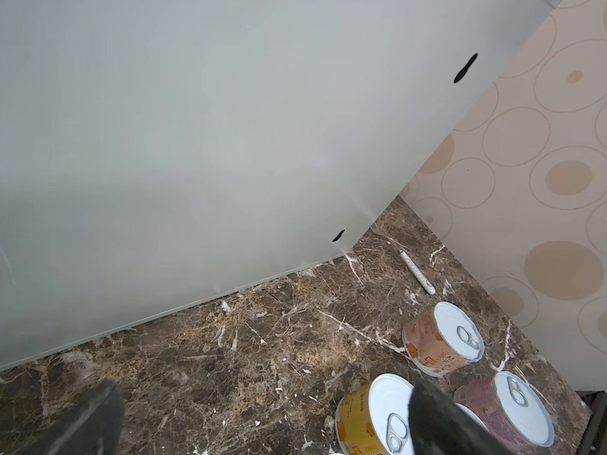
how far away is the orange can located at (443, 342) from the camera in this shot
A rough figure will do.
36 cm.
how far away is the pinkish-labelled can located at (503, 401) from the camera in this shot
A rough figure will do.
33 cm.
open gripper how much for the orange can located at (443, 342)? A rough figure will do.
10 cm.
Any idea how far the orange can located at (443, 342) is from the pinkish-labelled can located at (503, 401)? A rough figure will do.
8 cm.
